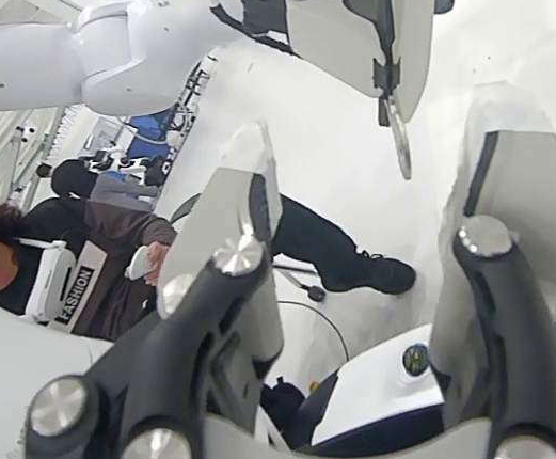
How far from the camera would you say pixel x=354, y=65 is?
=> 207 mm.
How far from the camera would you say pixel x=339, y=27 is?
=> 199 mm.
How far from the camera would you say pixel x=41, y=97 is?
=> 500 mm.
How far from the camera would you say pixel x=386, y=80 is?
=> 202 mm.
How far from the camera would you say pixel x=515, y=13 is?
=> 361 mm.
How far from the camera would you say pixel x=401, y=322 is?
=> 1664 mm.
